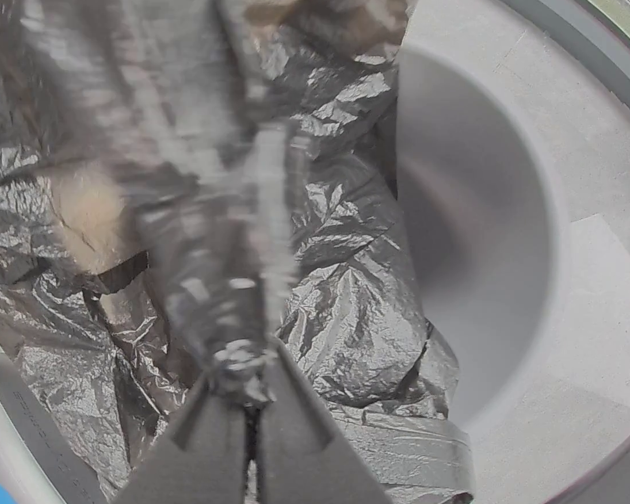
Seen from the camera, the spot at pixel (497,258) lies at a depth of 35.3 centimetres.
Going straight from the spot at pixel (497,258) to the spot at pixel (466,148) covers 14.1 centimetres.
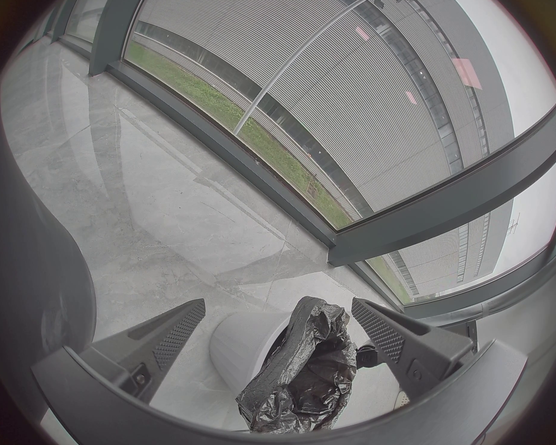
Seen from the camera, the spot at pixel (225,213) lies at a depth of 46.8 centimetres.
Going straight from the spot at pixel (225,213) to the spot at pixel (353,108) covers 53.2 centimetres.
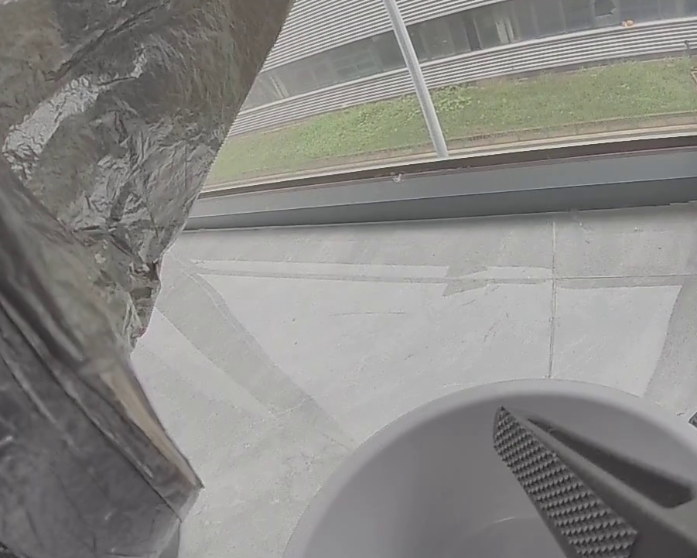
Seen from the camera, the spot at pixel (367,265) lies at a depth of 66.2 centimetres.
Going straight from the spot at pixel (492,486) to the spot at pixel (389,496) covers 10.2 centimetres.
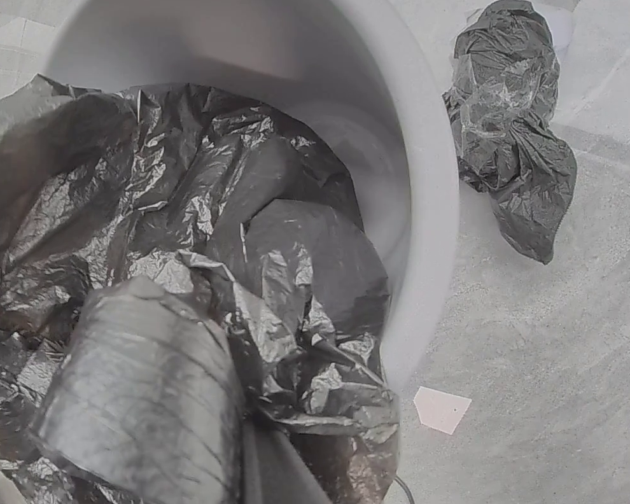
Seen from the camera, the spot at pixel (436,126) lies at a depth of 7.7 centimetres.
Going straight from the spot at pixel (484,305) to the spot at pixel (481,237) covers 6.2 centimetres.
